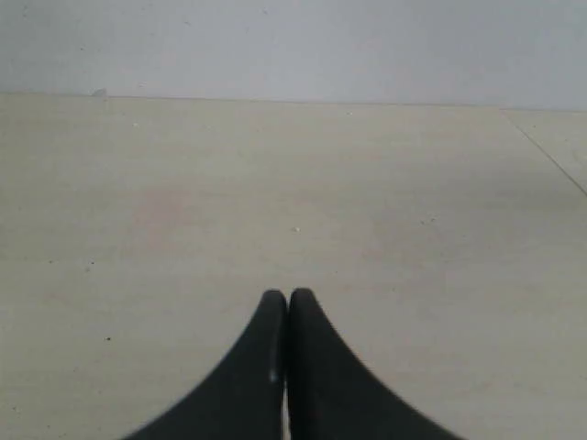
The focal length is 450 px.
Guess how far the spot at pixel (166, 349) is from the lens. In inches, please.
~11.4 inches
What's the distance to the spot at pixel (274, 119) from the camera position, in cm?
~59.1 centimetres
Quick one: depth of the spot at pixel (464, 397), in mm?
~272 millimetres
